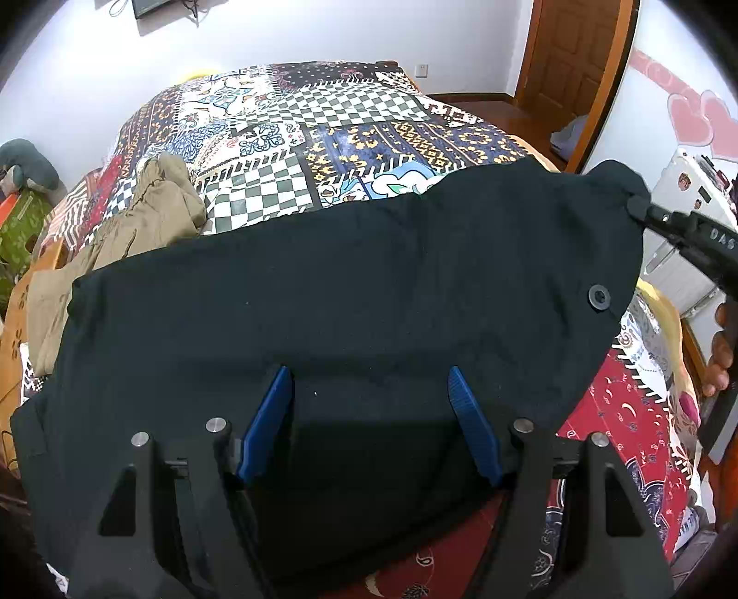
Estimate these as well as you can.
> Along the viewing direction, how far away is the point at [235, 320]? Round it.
14 cm
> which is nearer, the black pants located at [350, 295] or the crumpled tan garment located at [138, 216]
the black pants
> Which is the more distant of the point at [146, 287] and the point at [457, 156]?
the point at [457, 156]
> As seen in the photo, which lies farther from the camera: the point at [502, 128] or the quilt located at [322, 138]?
the point at [502, 128]
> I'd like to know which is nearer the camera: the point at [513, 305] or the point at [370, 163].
the point at [513, 305]
